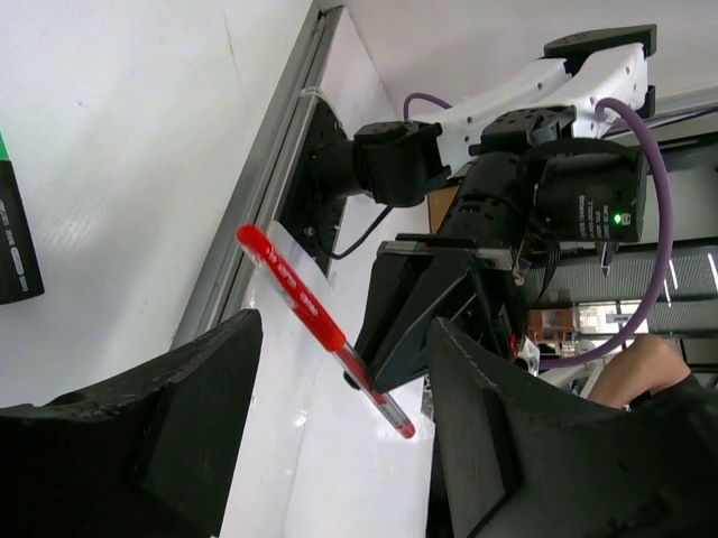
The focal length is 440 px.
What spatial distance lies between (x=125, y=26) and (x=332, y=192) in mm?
255

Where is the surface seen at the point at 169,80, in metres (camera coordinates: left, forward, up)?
(0.150, 0.347, 0.153)

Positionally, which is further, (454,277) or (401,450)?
(401,450)

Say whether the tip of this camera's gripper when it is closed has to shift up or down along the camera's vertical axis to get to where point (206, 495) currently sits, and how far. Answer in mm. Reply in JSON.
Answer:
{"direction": "down", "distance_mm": 34}

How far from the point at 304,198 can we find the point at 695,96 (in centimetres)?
62.0

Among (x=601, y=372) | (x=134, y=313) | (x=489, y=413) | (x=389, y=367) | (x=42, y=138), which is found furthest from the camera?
(x=601, y=372)

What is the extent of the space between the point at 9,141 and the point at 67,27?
0.091m

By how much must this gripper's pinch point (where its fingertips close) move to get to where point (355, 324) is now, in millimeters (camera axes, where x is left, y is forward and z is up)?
(-1, 449, -53)

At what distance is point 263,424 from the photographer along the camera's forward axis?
0.403 m

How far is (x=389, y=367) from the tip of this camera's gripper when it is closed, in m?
0.066

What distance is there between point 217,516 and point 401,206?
397 millimetres

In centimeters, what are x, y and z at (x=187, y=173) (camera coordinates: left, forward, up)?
(13.9, 35.6, 8.1)

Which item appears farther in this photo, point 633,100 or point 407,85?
point 407,85

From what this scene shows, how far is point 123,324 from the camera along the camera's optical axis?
0.294 m

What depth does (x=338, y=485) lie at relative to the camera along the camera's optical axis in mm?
523

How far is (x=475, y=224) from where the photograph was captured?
0.917ft

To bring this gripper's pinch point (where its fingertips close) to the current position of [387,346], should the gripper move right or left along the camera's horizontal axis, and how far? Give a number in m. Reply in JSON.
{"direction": "right", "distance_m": 0.019}

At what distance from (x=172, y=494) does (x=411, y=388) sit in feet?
2.382

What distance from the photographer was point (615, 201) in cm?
26.6

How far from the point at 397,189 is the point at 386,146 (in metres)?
0.047

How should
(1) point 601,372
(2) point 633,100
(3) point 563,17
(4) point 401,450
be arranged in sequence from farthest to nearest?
(1) point 601,372 → (4) point 401,450 → (3) point 563,17 → (2) point 633,100

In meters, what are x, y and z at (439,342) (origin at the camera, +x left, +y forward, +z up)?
(-0.022, 0.122, -0.019)

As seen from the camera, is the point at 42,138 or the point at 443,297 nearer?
the point at 443,297

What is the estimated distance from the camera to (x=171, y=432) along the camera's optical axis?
0.079 m

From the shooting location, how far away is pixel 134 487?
6.7 cm

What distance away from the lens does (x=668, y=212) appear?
0.284 metres

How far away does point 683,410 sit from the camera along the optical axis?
0.035m
